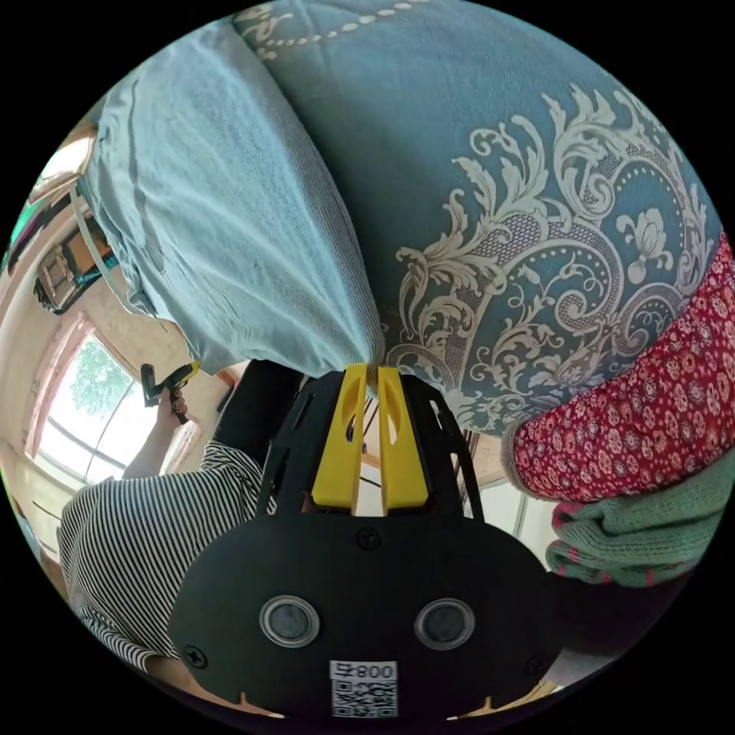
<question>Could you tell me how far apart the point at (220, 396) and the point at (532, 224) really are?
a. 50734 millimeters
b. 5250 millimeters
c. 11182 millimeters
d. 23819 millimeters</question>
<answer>b.</answer>
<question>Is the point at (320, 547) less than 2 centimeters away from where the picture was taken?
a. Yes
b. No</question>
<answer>b.</answer>
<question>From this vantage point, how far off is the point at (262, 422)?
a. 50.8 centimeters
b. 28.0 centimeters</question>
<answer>a.</answer>
